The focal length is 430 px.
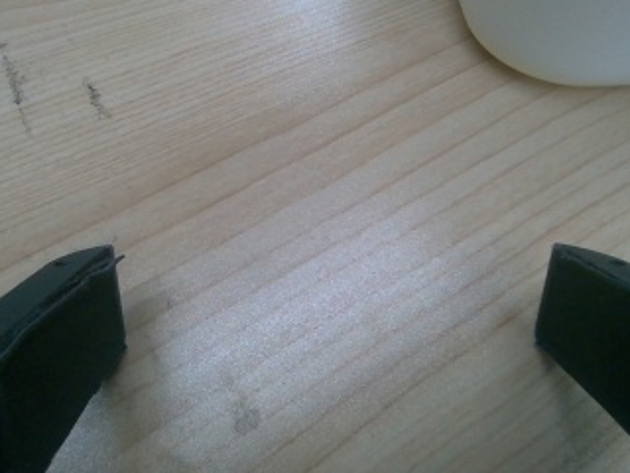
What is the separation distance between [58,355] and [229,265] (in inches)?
1.89

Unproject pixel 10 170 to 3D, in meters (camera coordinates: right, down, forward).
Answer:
(-0.085, -0.018, 0.113)

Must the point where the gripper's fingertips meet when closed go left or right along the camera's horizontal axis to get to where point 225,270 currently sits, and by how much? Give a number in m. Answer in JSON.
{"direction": "left", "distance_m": 0.024}

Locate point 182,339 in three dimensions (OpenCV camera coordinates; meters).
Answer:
(-0.031, 0.024, 0.097)

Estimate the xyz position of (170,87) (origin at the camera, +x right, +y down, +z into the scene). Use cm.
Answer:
(-4.5, -4.6, 12.9)

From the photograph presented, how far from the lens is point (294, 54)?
13.8 cm

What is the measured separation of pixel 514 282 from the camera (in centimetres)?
10.8

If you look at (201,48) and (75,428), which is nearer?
(75,428)

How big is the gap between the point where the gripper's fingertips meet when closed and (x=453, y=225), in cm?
3.6

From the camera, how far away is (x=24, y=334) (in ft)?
0.183

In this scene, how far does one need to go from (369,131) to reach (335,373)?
69mm

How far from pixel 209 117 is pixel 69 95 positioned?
4.4cm

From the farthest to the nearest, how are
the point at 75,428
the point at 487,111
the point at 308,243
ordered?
1. the point at 487,111
2. the point at 308,243
3. the point at 75,428

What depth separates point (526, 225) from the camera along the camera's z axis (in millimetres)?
115

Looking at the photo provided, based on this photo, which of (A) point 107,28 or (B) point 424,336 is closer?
(B) point 424,336

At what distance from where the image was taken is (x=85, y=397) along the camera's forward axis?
0.070 m

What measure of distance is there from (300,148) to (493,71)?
0.069 meters

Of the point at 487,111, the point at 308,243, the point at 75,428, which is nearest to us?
the point at 75,428

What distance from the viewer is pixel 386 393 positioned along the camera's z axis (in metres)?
0.096

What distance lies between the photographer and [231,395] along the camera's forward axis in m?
0.093

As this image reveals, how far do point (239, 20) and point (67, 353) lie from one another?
12.2 cm

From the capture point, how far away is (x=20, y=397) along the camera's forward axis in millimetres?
55

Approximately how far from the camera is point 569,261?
0.269 ft

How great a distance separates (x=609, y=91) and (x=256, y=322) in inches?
5.09

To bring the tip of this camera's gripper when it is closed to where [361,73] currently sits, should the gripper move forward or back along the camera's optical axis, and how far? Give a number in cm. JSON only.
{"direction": "forward", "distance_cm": 2.2}

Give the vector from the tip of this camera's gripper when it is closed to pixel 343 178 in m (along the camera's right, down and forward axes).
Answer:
(0.006, -0.023, 0.004)

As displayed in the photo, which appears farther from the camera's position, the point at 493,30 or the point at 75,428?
the point at 493,30
